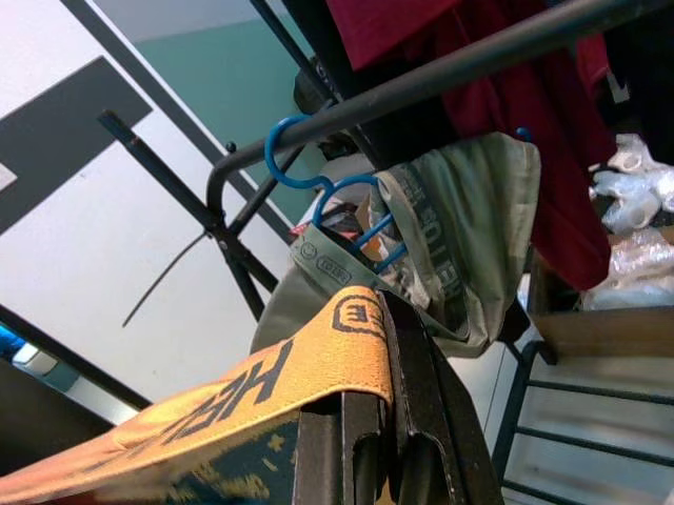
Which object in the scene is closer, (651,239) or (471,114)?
(471,114)

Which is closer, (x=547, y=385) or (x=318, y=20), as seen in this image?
(x=318, y=20)

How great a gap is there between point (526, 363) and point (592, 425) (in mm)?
176

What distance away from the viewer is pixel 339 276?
13.96 inches

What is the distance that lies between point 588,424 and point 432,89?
872mm

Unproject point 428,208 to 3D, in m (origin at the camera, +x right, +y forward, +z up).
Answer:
(0.082, 0.372, 0.030)

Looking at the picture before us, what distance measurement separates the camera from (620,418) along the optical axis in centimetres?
81.4

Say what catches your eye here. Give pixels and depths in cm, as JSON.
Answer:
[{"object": "rail", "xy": [474, 63], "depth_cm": 23.1}]

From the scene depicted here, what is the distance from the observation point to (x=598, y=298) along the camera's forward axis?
936mm

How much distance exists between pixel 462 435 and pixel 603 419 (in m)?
0.972

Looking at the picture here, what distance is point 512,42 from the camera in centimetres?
22.1

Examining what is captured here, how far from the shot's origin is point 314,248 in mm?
355

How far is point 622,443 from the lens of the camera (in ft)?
2.577

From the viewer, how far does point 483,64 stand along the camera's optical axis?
23.1 centimetres

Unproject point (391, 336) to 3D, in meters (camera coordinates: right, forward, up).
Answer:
(0.011, 0.082, -0.018)

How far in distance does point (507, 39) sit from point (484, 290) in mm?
243

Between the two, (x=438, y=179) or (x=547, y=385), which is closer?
(x=438, y=179)

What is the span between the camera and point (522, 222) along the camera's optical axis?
0.398 metres
